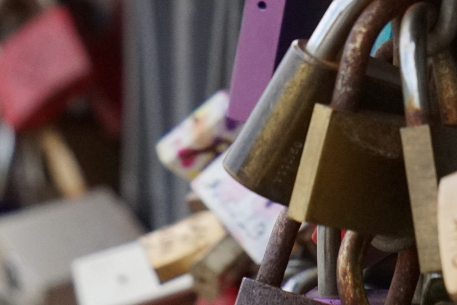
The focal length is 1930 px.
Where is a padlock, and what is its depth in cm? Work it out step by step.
Location: (426, 139)
Edges: (417, 3), (437, 270)
Apparent size = sqrt((437 - 417)**2 + (270 - 3)**2) = 268 px
True size ~ 6.5 cm
Depth = focal length * true size / apparent size = 1930 * 6.5 / 268 = 46.8 cm
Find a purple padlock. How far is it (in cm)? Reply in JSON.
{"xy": [269, 28], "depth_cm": 56.5}
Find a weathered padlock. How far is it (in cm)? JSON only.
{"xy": [357, 141], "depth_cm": 47.4}
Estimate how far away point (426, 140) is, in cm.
46.4
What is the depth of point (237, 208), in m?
0.592
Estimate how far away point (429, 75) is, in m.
0.482
